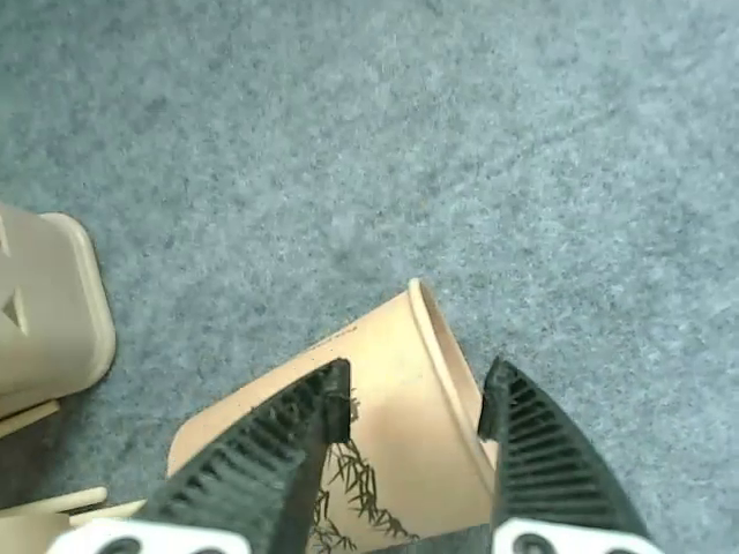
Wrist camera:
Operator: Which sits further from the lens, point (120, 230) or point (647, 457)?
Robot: Depth comparison of point (647, 457) and point (120, 230): the farther is point (120, 230).
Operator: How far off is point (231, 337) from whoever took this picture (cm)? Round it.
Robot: From the lens, point (231, 337) is about 20 cm away.
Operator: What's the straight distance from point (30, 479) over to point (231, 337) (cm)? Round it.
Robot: The distance of point (30, 479) from point (231, 337) is about 10 cm.
